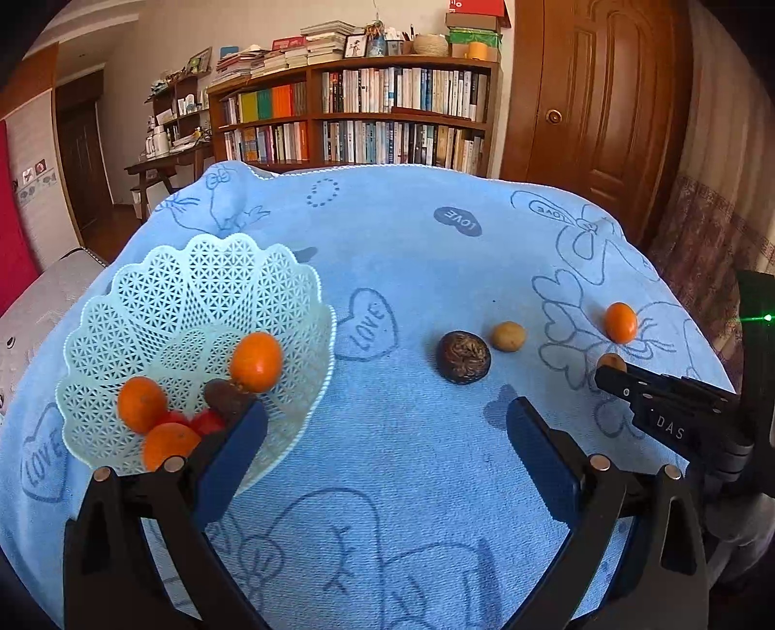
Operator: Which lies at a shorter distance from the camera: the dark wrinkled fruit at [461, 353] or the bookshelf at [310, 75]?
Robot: dark wrinkled fruit
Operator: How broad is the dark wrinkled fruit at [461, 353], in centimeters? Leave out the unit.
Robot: 3.9
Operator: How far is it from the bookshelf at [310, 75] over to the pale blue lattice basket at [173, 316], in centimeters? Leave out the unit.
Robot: 134.2
